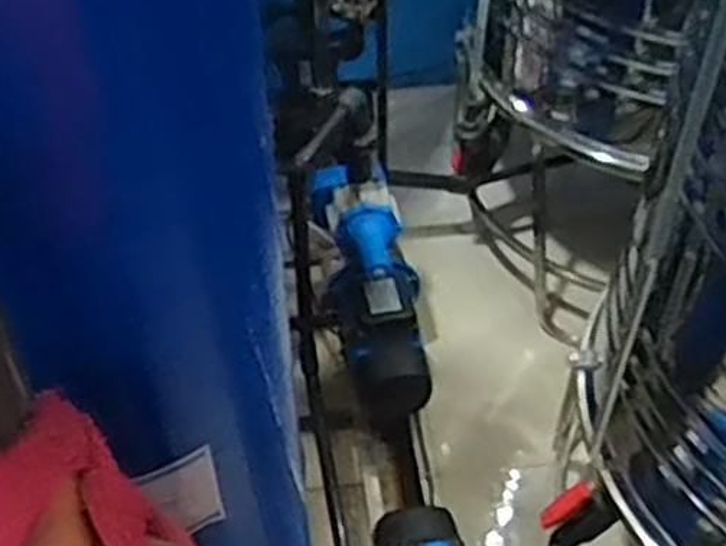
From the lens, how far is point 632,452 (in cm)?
114.5

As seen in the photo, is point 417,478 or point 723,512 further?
point 417,478

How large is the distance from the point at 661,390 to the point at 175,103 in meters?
0.723

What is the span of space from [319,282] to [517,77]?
0.495 m

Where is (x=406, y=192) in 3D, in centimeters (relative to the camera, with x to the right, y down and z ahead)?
(9.1, -17.1, 212.2)

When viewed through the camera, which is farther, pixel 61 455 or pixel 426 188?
pixel 426 188

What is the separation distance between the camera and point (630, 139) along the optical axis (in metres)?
1.663

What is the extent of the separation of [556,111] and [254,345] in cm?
119.8

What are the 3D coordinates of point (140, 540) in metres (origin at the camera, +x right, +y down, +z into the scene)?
(-0.098, 0.118, 0.410)

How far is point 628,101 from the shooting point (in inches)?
62.24

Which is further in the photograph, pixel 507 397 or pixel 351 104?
pixel 507 397

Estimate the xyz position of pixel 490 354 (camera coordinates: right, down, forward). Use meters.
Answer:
(0.252, 0.166, 1.947)

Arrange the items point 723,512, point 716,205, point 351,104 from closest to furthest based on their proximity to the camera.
point 716,205 → point 723,512 → point 351,104

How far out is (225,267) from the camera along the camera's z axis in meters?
0.577

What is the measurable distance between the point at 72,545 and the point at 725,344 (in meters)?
1.002

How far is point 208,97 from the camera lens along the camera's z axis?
0.494 metres

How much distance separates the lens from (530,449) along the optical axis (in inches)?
71.28

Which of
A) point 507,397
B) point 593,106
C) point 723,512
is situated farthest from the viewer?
point 507,397

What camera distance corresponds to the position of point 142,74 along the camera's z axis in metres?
0.454

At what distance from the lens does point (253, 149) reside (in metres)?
0.534

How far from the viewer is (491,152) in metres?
1.873

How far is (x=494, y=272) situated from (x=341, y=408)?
52.4cm

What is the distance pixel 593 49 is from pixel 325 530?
86.5 centimetres
